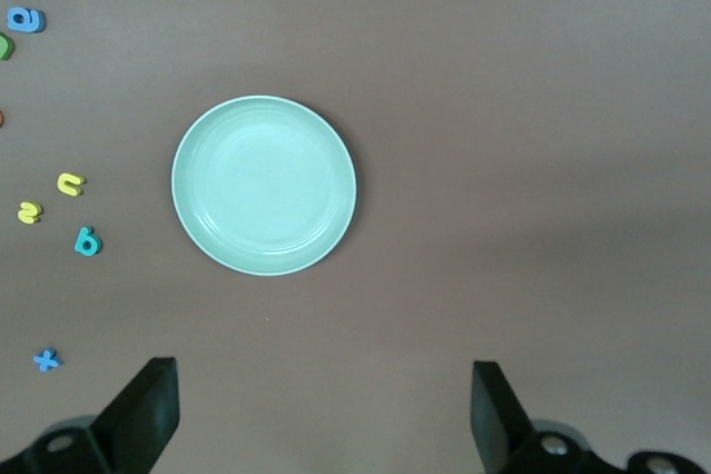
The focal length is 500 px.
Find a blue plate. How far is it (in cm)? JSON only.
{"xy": [263, 169], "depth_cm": 55.4}
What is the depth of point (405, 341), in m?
0.60
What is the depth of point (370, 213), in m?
0.57
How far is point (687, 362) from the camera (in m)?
0.60
